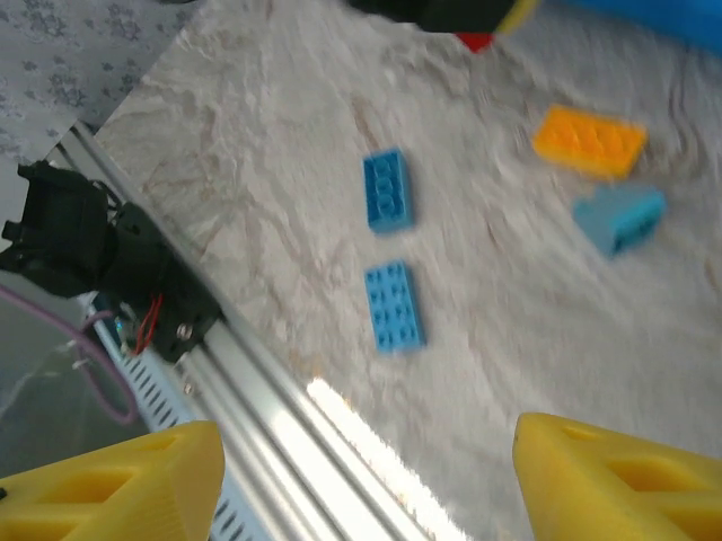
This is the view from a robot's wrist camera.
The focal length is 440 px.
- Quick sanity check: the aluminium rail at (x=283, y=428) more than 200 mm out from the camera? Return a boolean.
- True
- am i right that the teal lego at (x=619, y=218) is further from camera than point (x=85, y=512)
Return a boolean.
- True
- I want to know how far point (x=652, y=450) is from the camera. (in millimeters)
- 72 mm
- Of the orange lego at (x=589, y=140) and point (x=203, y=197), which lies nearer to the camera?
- The orange lego at (x=589, y=140)
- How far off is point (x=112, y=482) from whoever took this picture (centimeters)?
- 7.1 cm
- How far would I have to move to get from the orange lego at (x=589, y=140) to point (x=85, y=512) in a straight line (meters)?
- 0.326 m
